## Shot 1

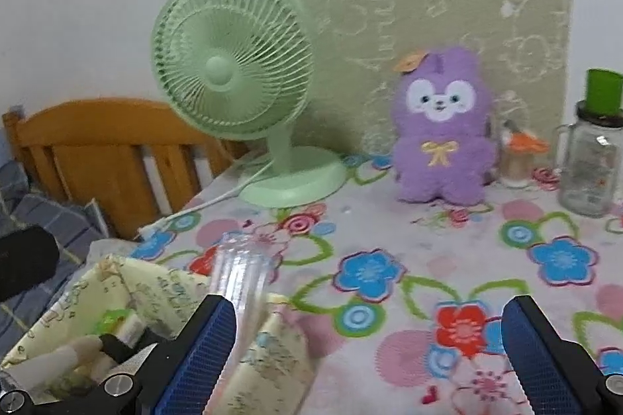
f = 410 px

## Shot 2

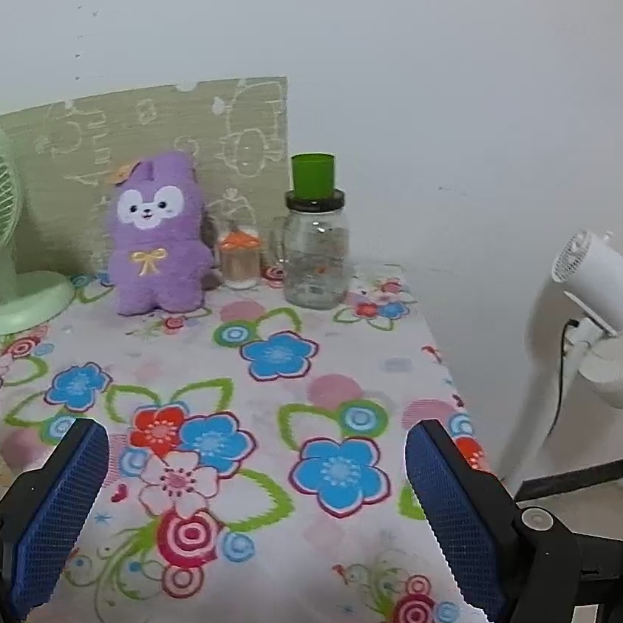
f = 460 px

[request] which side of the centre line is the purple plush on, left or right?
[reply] Left
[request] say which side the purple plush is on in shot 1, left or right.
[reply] Right
